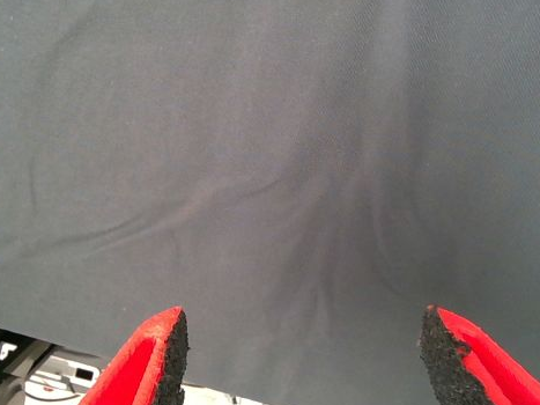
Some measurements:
what depth is the spot at (424, 221) at -> 9 inches
Please tell me the depth of the spot at (378, 225) as seen from the camera. -> 9 inches
Please tell me the depth of the spot at (431, 113) as seen from the camera. -> 8 inches
